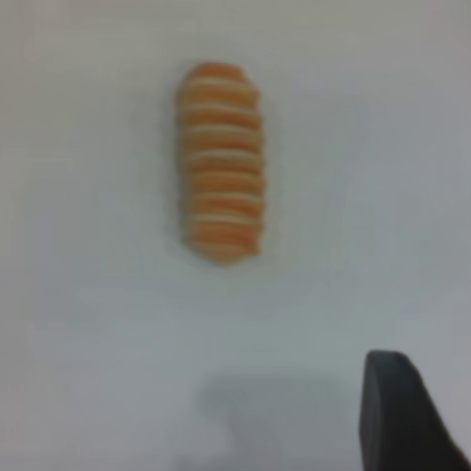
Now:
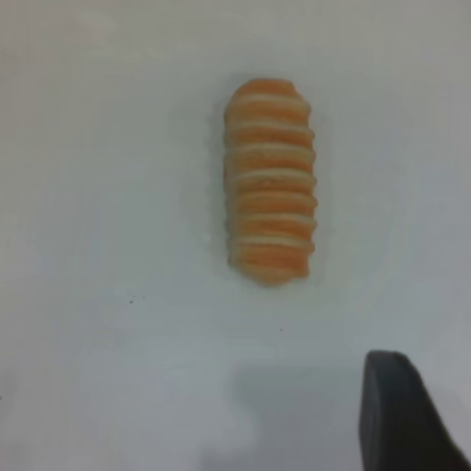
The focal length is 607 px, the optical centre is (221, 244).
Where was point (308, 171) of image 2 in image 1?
[257, 153]
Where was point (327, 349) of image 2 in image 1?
[278, 324]
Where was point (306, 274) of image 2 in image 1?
[257, 252]
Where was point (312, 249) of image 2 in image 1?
[262, 228]
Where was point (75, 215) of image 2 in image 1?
[27, 197]
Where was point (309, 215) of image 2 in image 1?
[259, 195]
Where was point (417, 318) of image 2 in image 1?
[362, 293]
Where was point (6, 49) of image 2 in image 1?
out of view
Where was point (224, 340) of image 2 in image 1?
[178, 318]
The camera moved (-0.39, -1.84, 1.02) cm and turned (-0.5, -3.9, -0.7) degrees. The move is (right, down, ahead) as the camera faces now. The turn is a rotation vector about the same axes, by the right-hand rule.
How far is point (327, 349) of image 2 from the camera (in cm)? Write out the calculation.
Same point in image 1: (278, 324)
Lens distortion: small
Without the rotation = (278, 324) rotated by (0.5, 3.9, 0.7) degrees = (319, 320)
Disparity in y = 320 − 349 = -29 px
Pixels from centre = 320 − 244 = 76 px
Depth = (focal length × move down − pixels from centre × move ahead) / disparity = (607 × (-1.84) − 76 × 1.02) / (-29) = (-1116.88 − 77.52) / (-29) = -1194.4 / (-29) = 41.2 cm
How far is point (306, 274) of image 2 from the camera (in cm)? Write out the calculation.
Same point in image 1: (257, 252)
Lens distortion: small
Without the rotation = (257, 252) rotated by (0.5, 3.9, 0.7) degrees = (299, 247)
Disparity in y = 247 − 274 = -27 px
Pixels from centre = 247 − 244 = 3 px
Depth = (focal length × move down − pixels from centre × move ahead) / disparity = (607 × (-1.84) − 3 × 1.02) / (-27) = (-1116.88 − 3.06) / (-27) = -1119.94 / (-27) = 41.5 cm
